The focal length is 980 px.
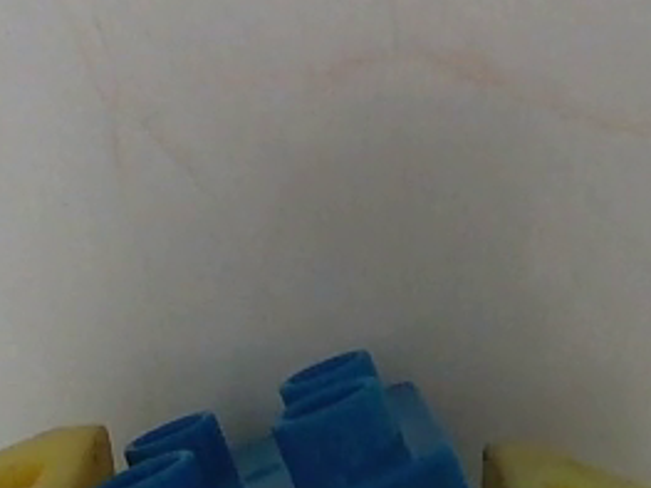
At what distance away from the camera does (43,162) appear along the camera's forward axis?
10.5cm

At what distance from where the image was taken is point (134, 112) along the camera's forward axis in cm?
10.4

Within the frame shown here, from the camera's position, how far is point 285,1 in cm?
10.2

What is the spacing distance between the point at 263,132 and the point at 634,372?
0.046 m

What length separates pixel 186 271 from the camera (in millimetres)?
105

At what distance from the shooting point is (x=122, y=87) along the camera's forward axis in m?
0.104

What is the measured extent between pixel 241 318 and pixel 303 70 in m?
0.027

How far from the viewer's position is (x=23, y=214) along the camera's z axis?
0.106 meters

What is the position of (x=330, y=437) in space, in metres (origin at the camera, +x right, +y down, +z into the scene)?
(0.000, 0.014, 0.072)

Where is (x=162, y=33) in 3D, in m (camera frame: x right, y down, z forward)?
(-0.018, -0.023, 0.104)

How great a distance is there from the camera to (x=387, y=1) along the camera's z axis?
0.334 ft

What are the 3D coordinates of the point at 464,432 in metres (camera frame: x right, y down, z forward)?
(0.014, 0.019, 0.104)

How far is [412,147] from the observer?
0.337 ft

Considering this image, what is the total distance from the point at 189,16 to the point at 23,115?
2.1 centimetres

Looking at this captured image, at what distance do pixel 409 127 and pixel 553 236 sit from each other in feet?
0.061

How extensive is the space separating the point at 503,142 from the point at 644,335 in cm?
2.4

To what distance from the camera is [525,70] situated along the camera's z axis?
0.101m
